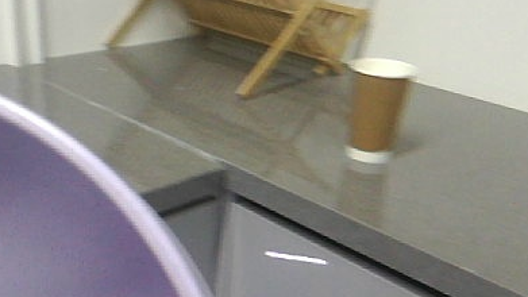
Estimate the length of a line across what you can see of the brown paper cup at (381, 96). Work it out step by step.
Physical size ~ 15.0 cm
Endpoints: (379, 160), (383, 59)
Size in pixels = sqrt((383 - 379)**2 + (160 - 59)**2) = 101 px
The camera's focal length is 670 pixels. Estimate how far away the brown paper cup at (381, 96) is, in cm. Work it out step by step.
Distance = focal length * physical size / size in pixels = 670 * 15.0 / 101 = 99.5 cm
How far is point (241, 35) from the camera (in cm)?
148.5
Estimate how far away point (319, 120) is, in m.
1.143
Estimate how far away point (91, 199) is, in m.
0.130
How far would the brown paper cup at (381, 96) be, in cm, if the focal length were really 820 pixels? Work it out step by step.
Distance = focal length * physical size / size in pixels = 820 * 15.0 / 101 = 121.8 cm
